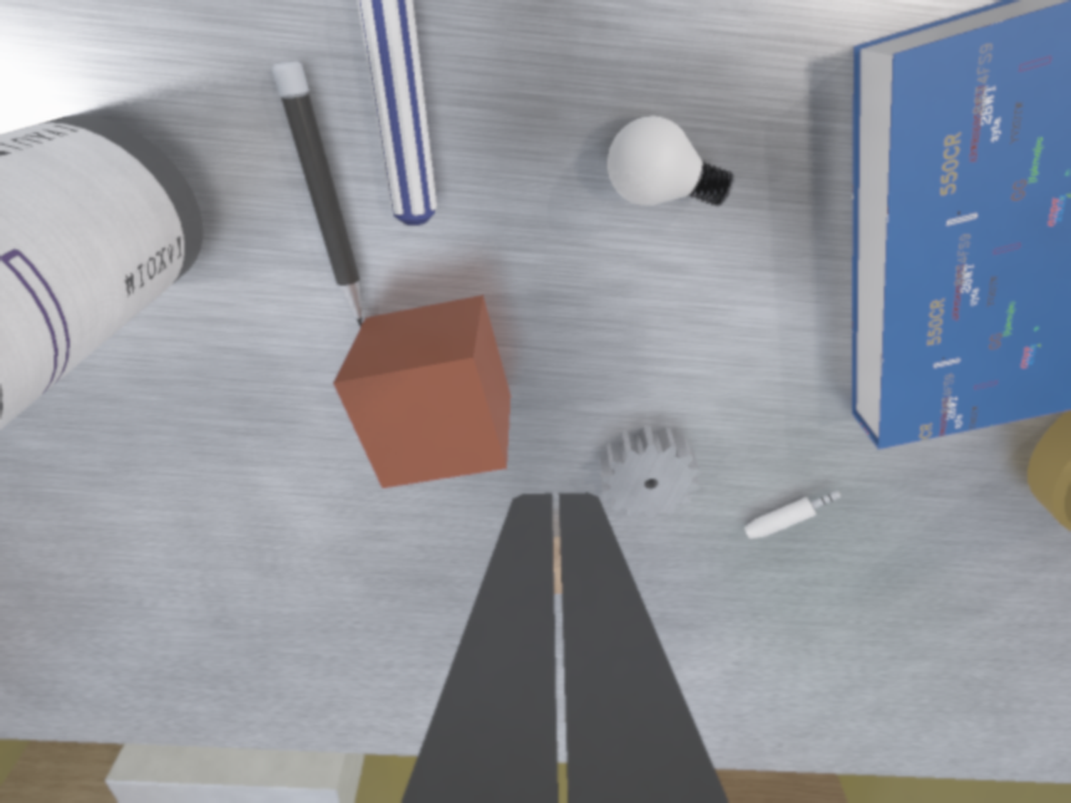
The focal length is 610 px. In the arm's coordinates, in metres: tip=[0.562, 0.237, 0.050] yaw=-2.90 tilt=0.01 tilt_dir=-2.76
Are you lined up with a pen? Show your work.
Pen: at (318, 179)
Where the gripper would land: (544, 246)
Error right in the image ≈ -0.075 m
Error up in the image ≈ 0.029 m
Image right, in the arm's axes = (cos(yaw), sin(yaw)) = (cos(-2.90), sin(-2.90)) = (-0.971, -0.239)
Image up, in the arm's axes = (-sin(yaw), cos(yaw)) = (0.239, -0.971)
Move = error right × image right + error up × image up = -0.075 × (-0.971, -0.239) + 0.029 × (0.239, -0.971) = (0.080, -0.010) m
Target = tip + move = (0.562, 0.237) + (0.080, -0.010) = (0.642, 0.227) m
Distance to move = √(0.080² + (-0.010)²) = 0.081 m
Lined up (within 0.02 m)? 0.081 ≥ 0.02, so no
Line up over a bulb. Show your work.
Bulb: at (663, 166)
Where the gripper would land: (544, 246)
Error right in the image ≈ 0.036 m
Error up in the image ≈ 0.033 m
Image right, in the arm's axes = (cos(yaw), sin(yaw)) = (cos(-2.90), sin(-2.90)) = (-0.971, -0.239)
Image up, in the arm's axes = (-sin(yaw), cos(yaw)) = (0.239, -0.971)
Move = error right × image right + error up × image up = 0.036 × (-0.971, -0.239) + 0.033 × (0.239, -0.971) = (-0.027, -0.041) m
Target = tip + move = (0.562, 0.237) + (-0.027, -0.041) = (0.535, 0.196) m
Distance to move = √((-0.027)² + (-0.041)²) = 0.049 m
Lined up before moving (within 0.02 m)? 0.049 ≥ 0.02, so no
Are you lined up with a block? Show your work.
Block: at (427, 393)
Where the gripper would land: (544, 246)
Error right in the image ≈ -0.042 m
Error up in the image ≈ -0.032 m
Image right, in the arm's axes = (cos(yaw), sin(yaw)) = (cos(-2.90), sin(-2.90)) = (-0.971, -0.239)
Image up, in the arm's axes = (-sin(yaw), cos(yaw)) = (0.239, -0.971)
Move = error right × image right + error up × image up = -0.042 × (-0.971, -0.239) + (-0.032) × (0.239, -0.971) = (0.033, 0.041) m
Target = tip + move = (0.562, 0.237) + (0.033, 0.041) = (0.595, 0.278) m
Distance to move = √(0.033² + 0.041²) = 0.053 m
Lined up (within 0.02 m)? 0.053 ≥ 0.02, so no
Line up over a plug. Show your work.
Plug: at (787, 516)
Where the gripper would land: (544, 246)
Error right in the image ≈ 0.113 m
Error up in the image ≈ -0.137 m
Image right, in the arm's axes = (cos(yaw), sin(yaw)) = (cos(-2.90), sin(-2.90)) = (-0.971, -0.239)
Image up, in the arm's axes = (-sin(yaw), cos(yaw)) = (0.239, -0.971)
Move = error right × image right + error up × image up = 0.113 × (-0.971, -0.239) + (-0.137) × (0.239, -0.971) = (-0.142, 0.106) m
Target = tip + move = (0.562, 0.237) + (-0.142, 0.106) = (0.420, 0.343) m
Distance to move = √((-0.142)² + 0.106²) = 0.177 m
Lined up before moving (within 0.02 m)? 0.177 ≥ 0.02, so no
